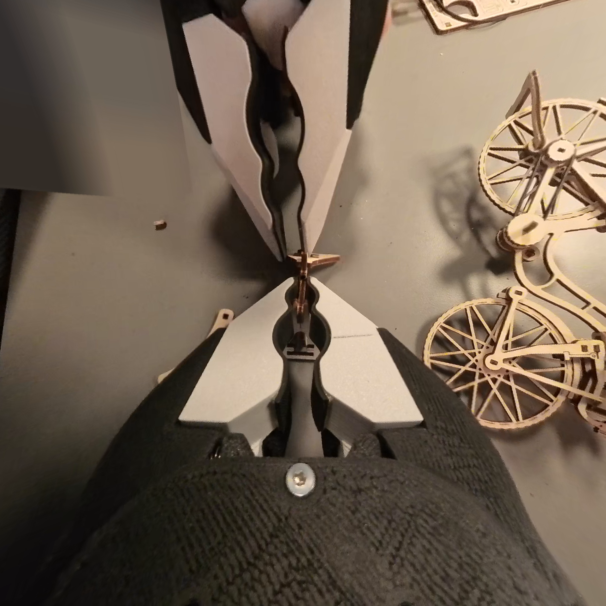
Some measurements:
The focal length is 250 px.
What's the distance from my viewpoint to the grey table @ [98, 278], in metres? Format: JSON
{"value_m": 0.158}

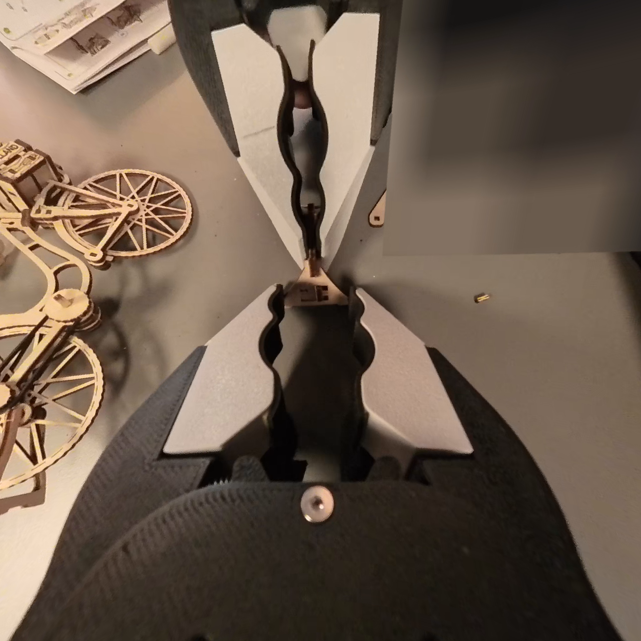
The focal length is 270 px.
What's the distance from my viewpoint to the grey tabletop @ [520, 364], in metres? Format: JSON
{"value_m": 0.140}

